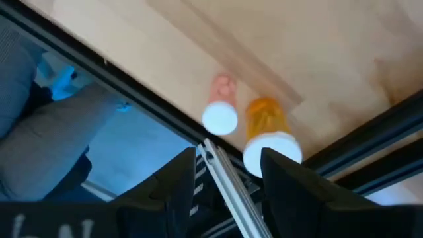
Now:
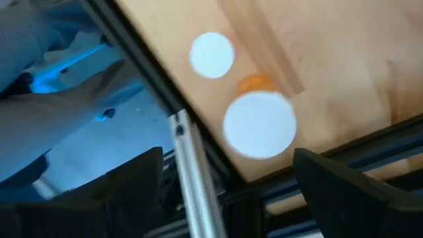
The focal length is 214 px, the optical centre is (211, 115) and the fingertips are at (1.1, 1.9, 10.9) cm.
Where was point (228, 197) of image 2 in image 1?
[262, 194]
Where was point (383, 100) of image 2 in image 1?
[378, 90]
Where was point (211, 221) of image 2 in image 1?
[250, 216]
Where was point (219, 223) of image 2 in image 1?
[256, 217]
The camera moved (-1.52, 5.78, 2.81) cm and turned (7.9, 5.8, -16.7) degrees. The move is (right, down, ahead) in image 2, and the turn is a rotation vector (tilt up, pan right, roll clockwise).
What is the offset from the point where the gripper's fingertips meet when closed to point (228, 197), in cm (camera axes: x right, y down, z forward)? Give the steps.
Same point in image 1: (262, 194)
Lens distortion: small
With the camera's turn undone = (262, 194) rotated by (-7.9, -5.8, 16.7) degrees = (212, 237)
Parallax in y = 237 − 197 = 40 px
Pixels from centre = 237 − 115 = 122 px
Depth = (focal length × move down − pixels from centre × move ahead) / parallax = (214 × 5.78 − 122 × 2.81) / 40 = (1236.92 − 342.82) / 40 = 894.1 / 40 = 22.4 cm
Right of the camera = (x − centre x) × depth / focal length = (228 − 211) × 22.4 / 214 = 1.8 cm
Down from the camera = (y − centre y) × depth / focal length = (197 − 115) × 22.4 / 214 = 8.6 cm
Offset = (right, down, depth) − fingertips = (1.8, 8.6, 22.4) − (1.1, 1.9, 10.9) = (0.7, 6.7, 11.5) cm
Between the fingers? no
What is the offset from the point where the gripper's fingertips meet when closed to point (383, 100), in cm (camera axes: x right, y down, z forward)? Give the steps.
Same point in image 1: (378, 90)
Lens distortion: small
With the camera's turn undone = (378, 90) rotated by (-7.9, -5.8, 16.7) degrees = (343, 163)
Parallax in y = 163 − 100 = 63 px
Pixels from centre = 163 − 115 = 48 px
Depth = (focal length × move down − pixels from centre × move ahead) / parallax = (214 × 5.78 − 48 × 2.81) / 63 = (1236.92 − 134.88) / 63 = 1102.04 / 63 = 17.5 cm
Right of the camera ≈ 14.3 cm
Down from the camera ≈ -1.3 cm
Offset = (right, down, depth) − fingertips = (14.3, -1.3, 17.5) − (1.1, 1.9, 10.9) = (13.2, -3.2, 6.6) cm
Between the fingers? no
